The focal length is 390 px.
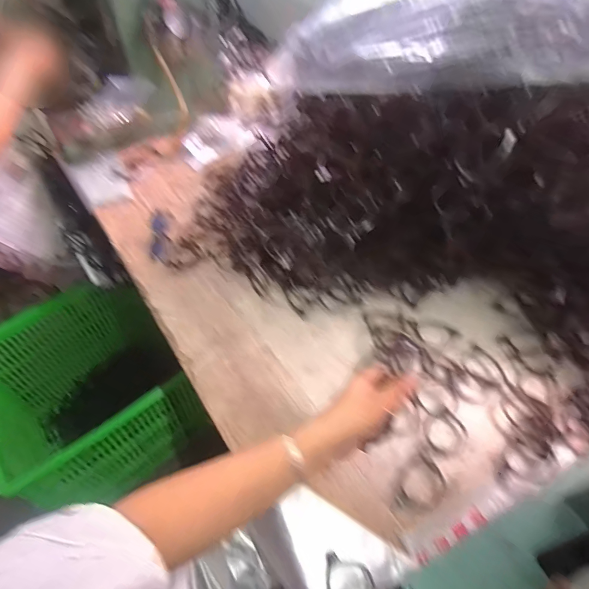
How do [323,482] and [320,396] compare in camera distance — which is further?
[320,396]

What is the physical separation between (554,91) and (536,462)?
0.46 m

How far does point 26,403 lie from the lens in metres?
1.47

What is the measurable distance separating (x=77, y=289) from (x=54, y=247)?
0.952 feet

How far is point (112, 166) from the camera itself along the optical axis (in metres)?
1.06

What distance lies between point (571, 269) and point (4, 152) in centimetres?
132.1

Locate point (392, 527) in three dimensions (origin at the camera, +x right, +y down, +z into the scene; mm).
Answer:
(118, 284, 470)

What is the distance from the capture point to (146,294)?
2.371 feet

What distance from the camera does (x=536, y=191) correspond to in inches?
20.32

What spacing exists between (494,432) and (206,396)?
420mm

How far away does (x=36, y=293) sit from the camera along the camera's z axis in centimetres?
202.5

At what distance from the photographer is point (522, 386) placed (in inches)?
25.34

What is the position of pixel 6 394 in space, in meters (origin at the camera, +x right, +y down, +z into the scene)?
(-1.113, 0.387, 1.387)

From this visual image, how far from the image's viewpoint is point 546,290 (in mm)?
666

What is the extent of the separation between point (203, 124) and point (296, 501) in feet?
3.60

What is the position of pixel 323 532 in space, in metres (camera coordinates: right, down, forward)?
(0.032, 0.275, 0.439)

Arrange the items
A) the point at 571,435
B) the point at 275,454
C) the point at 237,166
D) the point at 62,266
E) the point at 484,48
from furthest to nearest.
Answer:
1. the point at 62,266
2. the point at 237,166
3. the point at 571,435
4. the point at 484,48
5. the point at 275,454

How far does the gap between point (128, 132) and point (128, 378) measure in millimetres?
1051

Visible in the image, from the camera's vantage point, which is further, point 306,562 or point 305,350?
point 305,350

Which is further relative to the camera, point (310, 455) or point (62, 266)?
point (62, 266)

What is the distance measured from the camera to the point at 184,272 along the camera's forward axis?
76.7 cm

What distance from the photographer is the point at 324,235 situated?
2.080 feet

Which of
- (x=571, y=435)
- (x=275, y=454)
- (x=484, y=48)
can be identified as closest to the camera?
(x=275, y=454)
